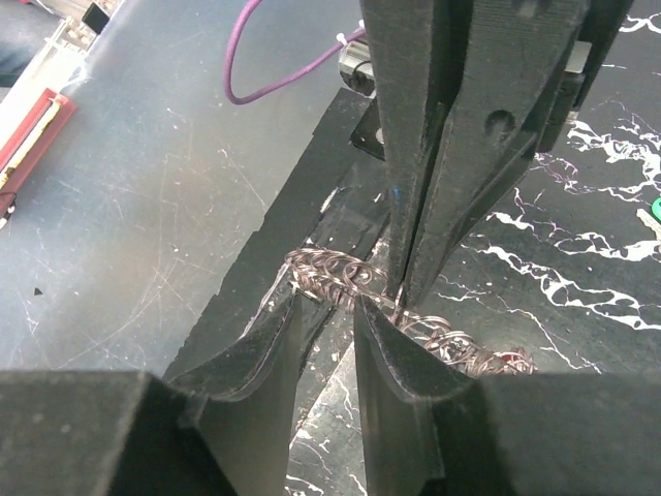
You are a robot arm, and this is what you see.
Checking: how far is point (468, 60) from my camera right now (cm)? about 10.2 centimeters
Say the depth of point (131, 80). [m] about 0.540 meters
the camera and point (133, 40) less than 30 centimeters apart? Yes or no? no
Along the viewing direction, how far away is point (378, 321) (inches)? about 4.4 inches
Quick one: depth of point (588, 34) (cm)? about 12.1 centimeters
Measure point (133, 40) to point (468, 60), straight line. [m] about 0.600 meters
